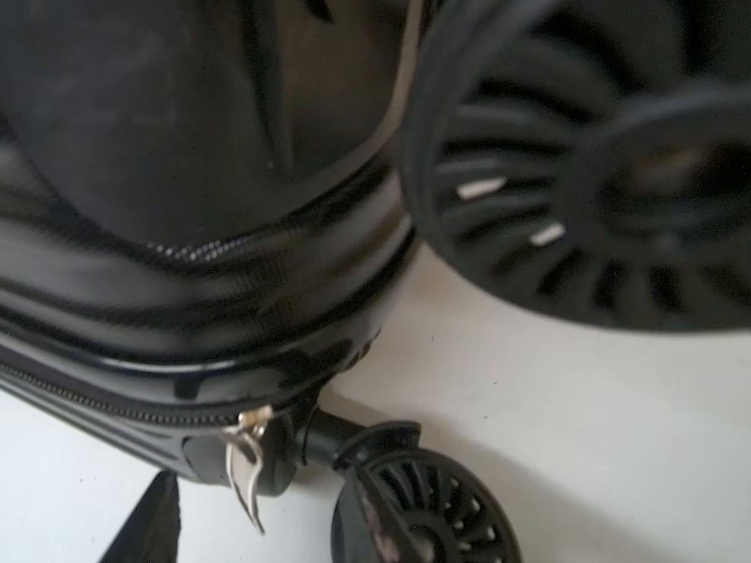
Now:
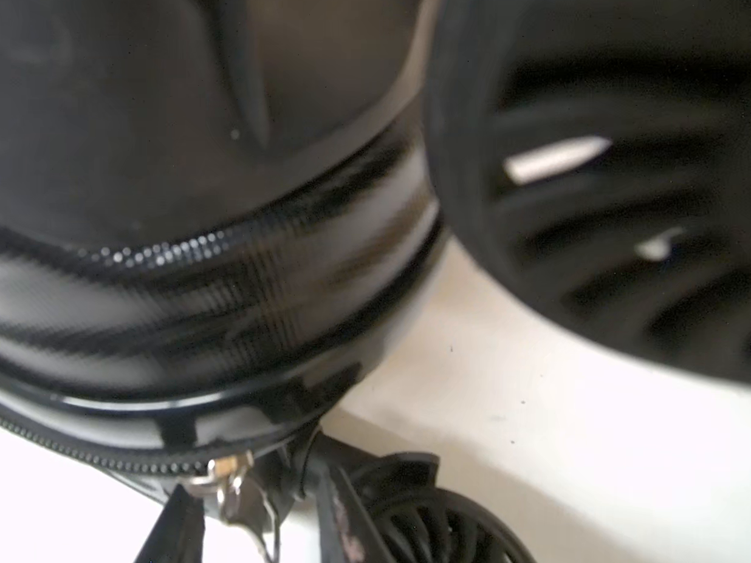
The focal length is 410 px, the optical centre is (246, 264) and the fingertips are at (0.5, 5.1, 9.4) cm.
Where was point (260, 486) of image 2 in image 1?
[270, 448]
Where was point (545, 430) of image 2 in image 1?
[513, 407]
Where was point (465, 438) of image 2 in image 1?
[444, 413]
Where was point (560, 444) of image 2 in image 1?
[525, 417]
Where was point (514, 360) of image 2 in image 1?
[486, 347]
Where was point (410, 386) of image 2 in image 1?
[396, 370]
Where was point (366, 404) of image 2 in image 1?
[358, 385]
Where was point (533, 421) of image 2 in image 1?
[502, 399]
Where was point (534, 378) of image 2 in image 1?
[504, 362]
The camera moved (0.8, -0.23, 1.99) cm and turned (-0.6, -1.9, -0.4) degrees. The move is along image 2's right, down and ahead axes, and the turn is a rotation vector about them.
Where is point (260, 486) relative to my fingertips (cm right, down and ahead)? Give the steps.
Match in image 1: (270, 448)
Lens distortion: small
With the camera's turn undone = (270, 448) rotated by (0.6, 1.9, 0.4) degrees = (282, 444)
Shift in y = 444 - 486 = -42 px
Pixels from centre = 444 - 264 = 180 px
Depth = (focal length * move down - pixels from centre * move ahead) / shift = (410 * (-0.23) - 180 * 1.99) / (-42) = (-94.3 - 358.2) / (-42) = -452.5 / (-42) = 10.8 cm
Right of the camera: about 0.4 cm
Down from the camera: about 5.5 cm
Offset = (right, down, depth) - fingertips = (0.4, 5.5, 10.8) - (0.5, 5.1, 9.4) = (-0.1, 0.4, 1.4) cm
If I closed now, would that point be between the fingertips? maybe
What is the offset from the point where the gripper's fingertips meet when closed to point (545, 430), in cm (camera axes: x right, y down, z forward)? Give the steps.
Match in image 1: (513, 407)
Lens distortion: small
With the camera's turn undone = (513, 407) rotated by (0.6, 1.9, 0.4) degrees = (531, 407)
Shift in y = 407 - 430 = -23 px
Pixels from centre = 407 - 264 = 143 px
Depth = (focal length * move down - pixels from centre * move ahead) / shift = (410 * (-0.23) - 143 * 1.99) / (-23) = (-94.3 - 284.57) / (-23) = -378.87 / (-23) = 16.5 cm
Right of the camera: about 12.1 cm
Down from the camera: about 6.3 cm
Offset = (right, down, depth) - fingertips = (12.1, 6.3, 16.5) - (0.5, 5.1, 9.4) = (11.6, 1.2, 7.1) cm
If I closed now, would that point be between the fingertips? no
